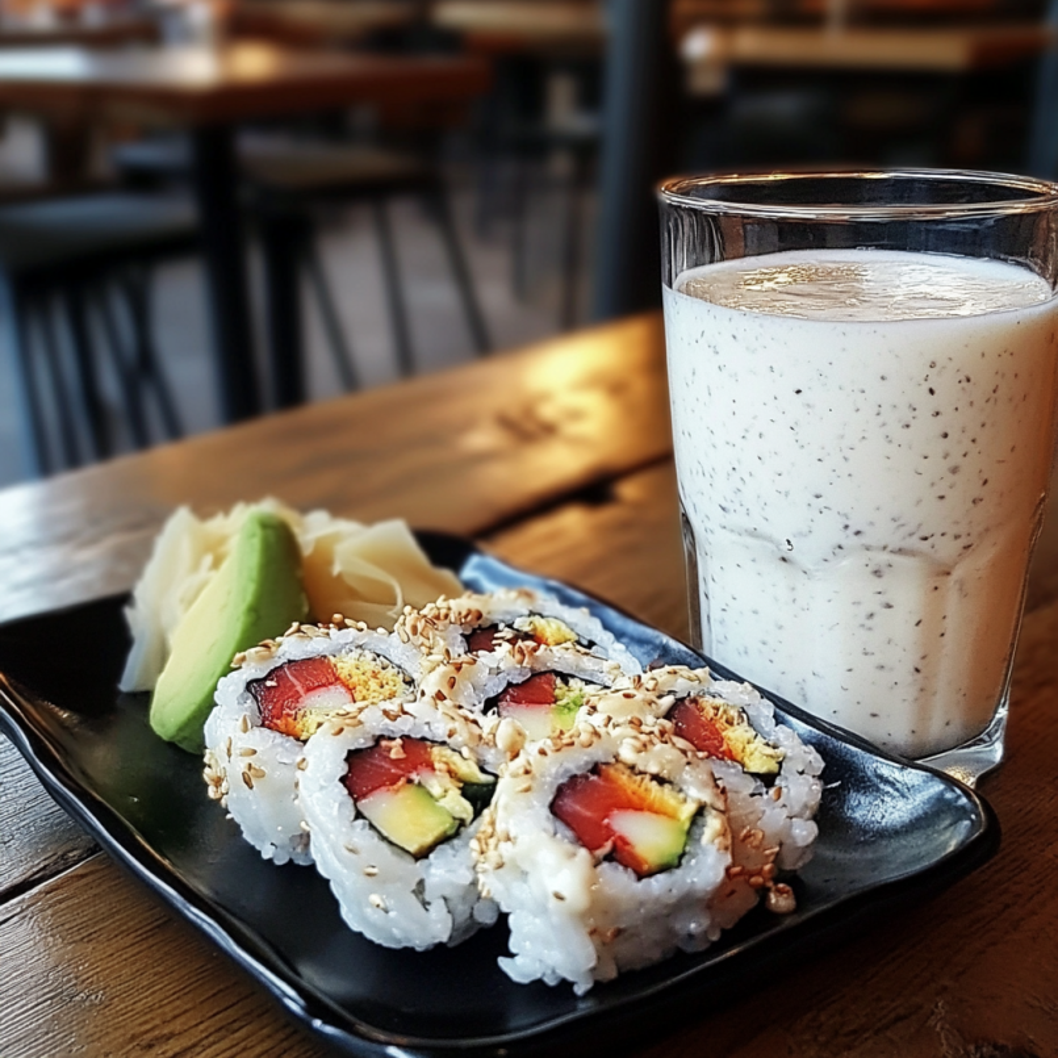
[request] Which object, the spot at (828,254) or the sushi roll slice located at (603,851), has more distance to the camera?
[reply] the spot at (828,254)
[request] Which object, the spot at (553,843) or the green avocado wedge located at (228,624), has more distance to the camera?
[reply] the green avocado wedge located at (228,624)
[request] Please report the distance between the lens and the drinking glass located at (864,439).
[reply] about 37.6 cm
[request] Between the sushi roll slice located at (603,851) and the green avocado wedge located at (228,624), how far is it?
[reply] about 11.6 cm
[request] Report the depth value at the spot at (744,383).
[reply] about 38.6 cm
